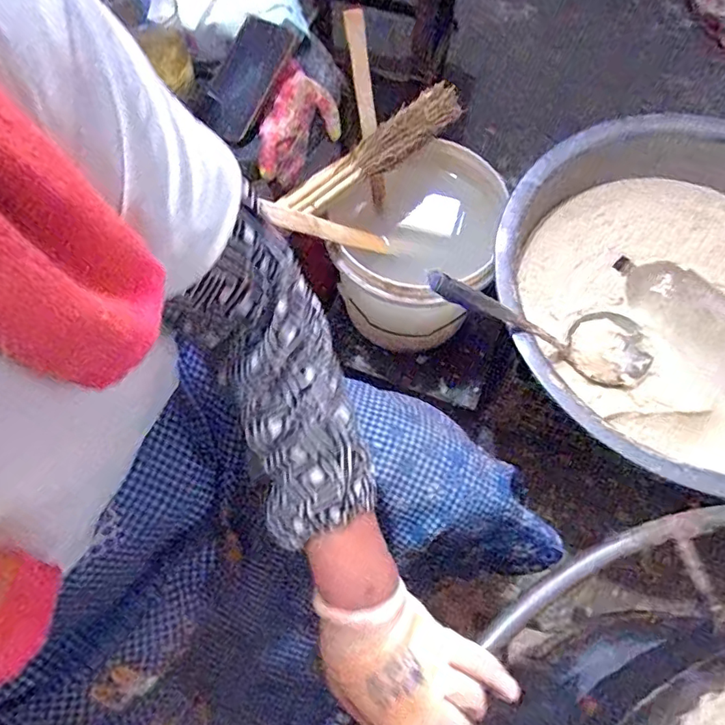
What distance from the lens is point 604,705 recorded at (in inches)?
14.51

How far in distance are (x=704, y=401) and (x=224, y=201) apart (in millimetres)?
662

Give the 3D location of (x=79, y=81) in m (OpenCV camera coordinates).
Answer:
(-0.113, -0.112, 0.208)

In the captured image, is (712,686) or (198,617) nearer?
(712,686)

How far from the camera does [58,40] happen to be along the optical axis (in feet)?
0.655

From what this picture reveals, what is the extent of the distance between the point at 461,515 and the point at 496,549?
5.2 cm

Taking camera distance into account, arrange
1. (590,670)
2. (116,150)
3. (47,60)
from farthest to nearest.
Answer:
1. (590,670)
2. (116,150)
3. (47,60)

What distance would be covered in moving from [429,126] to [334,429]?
1.804ft

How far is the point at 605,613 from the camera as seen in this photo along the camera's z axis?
0.399 metres

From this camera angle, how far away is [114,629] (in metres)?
0.411

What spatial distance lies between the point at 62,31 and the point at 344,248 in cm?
49.3

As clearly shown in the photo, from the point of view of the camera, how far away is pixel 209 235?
283 mm

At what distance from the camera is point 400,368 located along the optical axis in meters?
0.906

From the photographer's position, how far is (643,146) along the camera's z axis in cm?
82.1

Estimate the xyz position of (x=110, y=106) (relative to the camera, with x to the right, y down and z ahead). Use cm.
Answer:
(-10.7, -10.9, 22.2)

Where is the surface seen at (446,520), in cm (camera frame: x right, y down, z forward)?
(7.5, 14.1, 46.6)

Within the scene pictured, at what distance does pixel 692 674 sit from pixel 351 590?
24.8cm

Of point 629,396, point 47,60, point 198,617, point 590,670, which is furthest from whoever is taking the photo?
point 629,396

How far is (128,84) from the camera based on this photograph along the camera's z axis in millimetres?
230

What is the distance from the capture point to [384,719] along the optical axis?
1.164 ft

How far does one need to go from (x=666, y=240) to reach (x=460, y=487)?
21.54 inches

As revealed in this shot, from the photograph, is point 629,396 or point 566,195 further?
point 566,195
